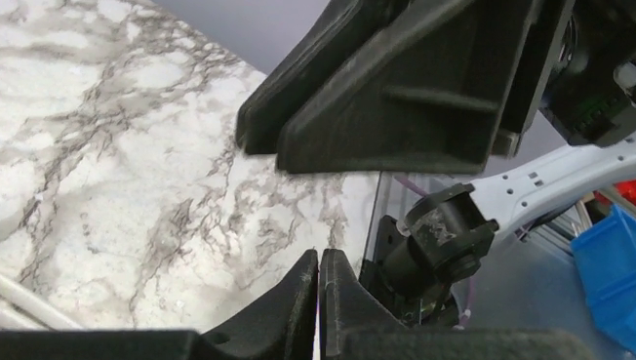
Input: Depth reading at the spot at 178,280? Answer in a sentence.
Output: Looking through the camera, the spot at 178,280 is about 380 mm away.
Input: How far off is the spot at 69,275 from whoever took this picture? Use a full sentence.
Output: The distance from the camera to the spot at 69,275 comes out to 338 mm.
Input: What distance is the spot at 363,237 from the camera at? Answer in a sentence.
Output: Measured from the camera, the spot at 363,237 is 538 mm away.
Input: Tell me whether the spot at 340,208 is closer to the camera than the spot at 42,134.
Output: No
Input: Based on this photo, what's the distance between the spot at 363,237 and the spot at 42,134? Answer in a sentence.
Output: The actual distance between the spot at 363,237 and the spot at 42,134 is close to 361 mm.
Input: How far is the spot at 283,190 from me, looking through this camera? Answer in a sentence.
Output: The distance from the camera to the spot at 283,190 is 522 mm.
Input: How far is the spot at 69,275 located from the spot at 283,190? Answer in a sentence.
Output: The real-world distance between the spot at 69,275 and the spot at 283,190 is approximately 248 mm.
Input: Please estimate how far the spot at 340,208 lies from the spot at 151,249. Answer in a sentence.
Output: The spot at 151,249 lies at a distance from the spot at 340,208 of about 247 mm.
